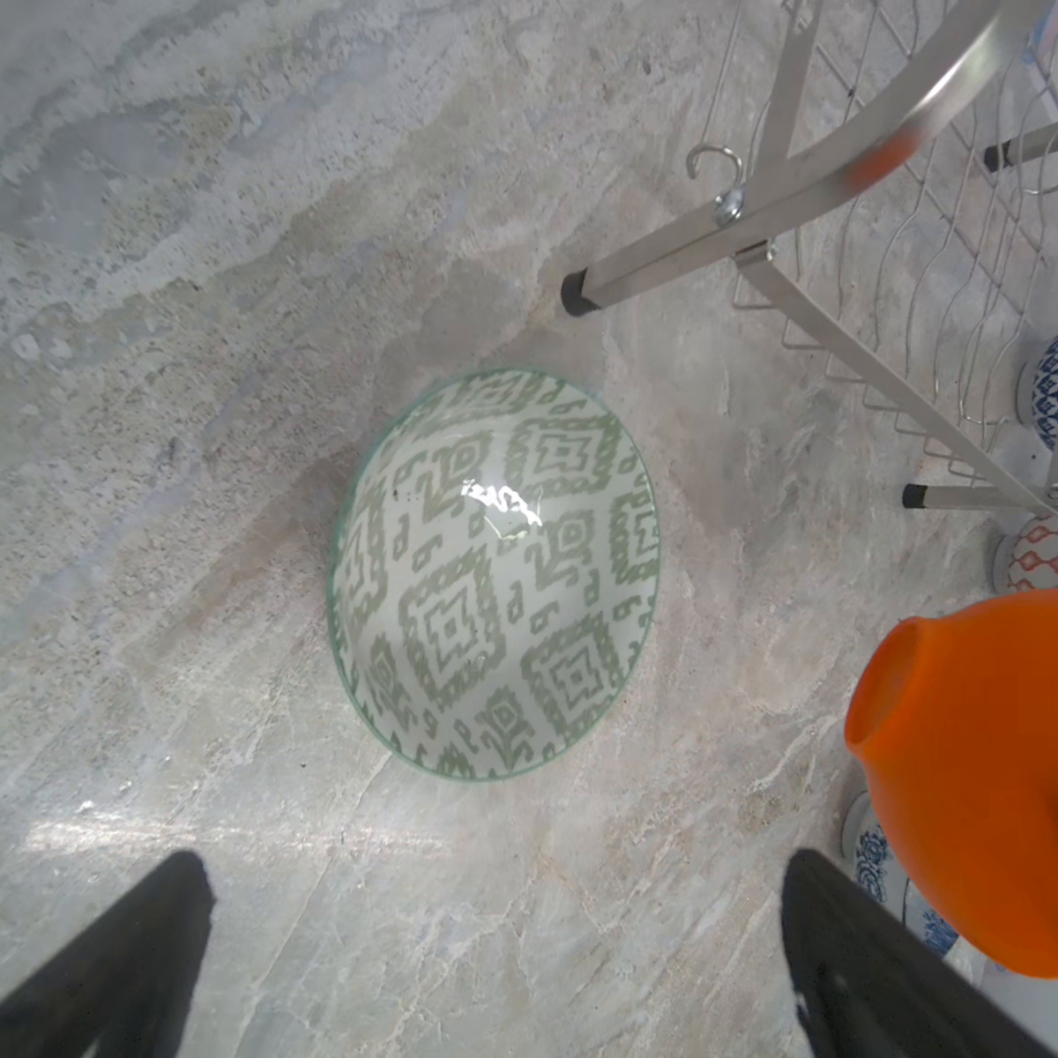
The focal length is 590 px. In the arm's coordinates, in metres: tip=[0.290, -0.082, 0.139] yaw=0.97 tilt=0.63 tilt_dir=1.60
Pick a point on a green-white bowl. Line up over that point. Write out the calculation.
Green-white bowl: pixel (493, 571)
Where the gripper would land: (297, 662)
Offset right in the picture ≈ 0.074 m
Offset up in the picture ≈ 0.024 m
Picture right, in the arm's axes = (cos(yaw), sin(yaw)) = (cos(0.97), sin(0.97)) = (0.565, 0.825)
Picture up, in the arm's axes = (-sin(yaw), cos(yaw)) = (-0.825, 0.565)
Move = offset right × picture right + offset up × picture up = 0.074 × (0.565, 0.825) + 0.024 × (-0.825, 0.565) = (0.022, 0.075) m
Target = tip + move = (0.290, -0.082) + (0.022, 0.075) = (0.312, -0.007) m
Distance to move = √(0.022² + 0.075²) = 0.078 m
Lined up before moving (within 0.02 m)? 0.078 ≥ 0.02, so no
